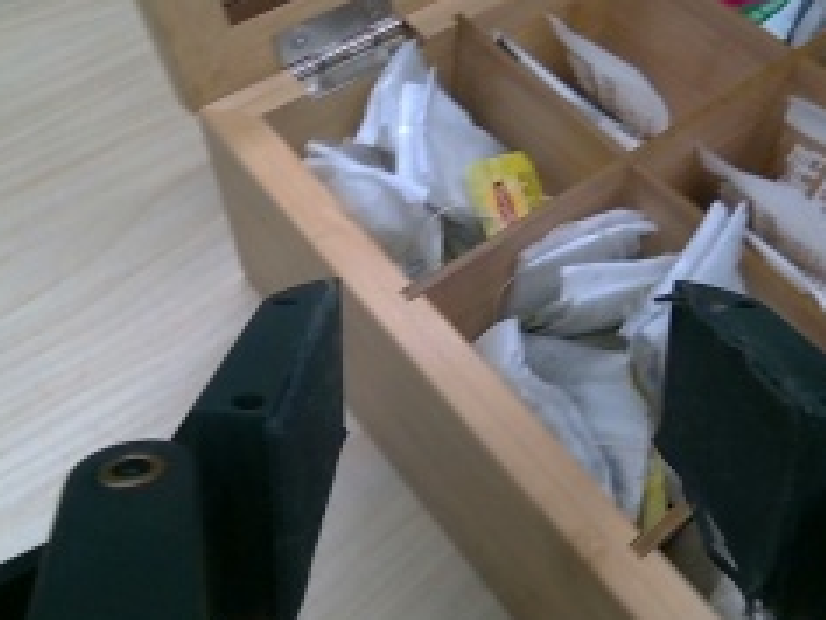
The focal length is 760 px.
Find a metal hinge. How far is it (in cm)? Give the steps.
Location: (337, 43)
Endpoints: (330, 12), (361, 75)
Size in the image = √((361 − 330)² + (75 − 12)²) = 70 px
Real size ≈ 2.0 cm
Depth = focal length × real size ÷ size in the image = 760 × 2.0 ÷ 70 = 21.7 cm
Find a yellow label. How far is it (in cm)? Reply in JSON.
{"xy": [502, 183], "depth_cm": 20.3}
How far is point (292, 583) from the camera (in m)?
0.078
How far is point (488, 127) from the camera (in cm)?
23.4
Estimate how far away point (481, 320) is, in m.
0.190
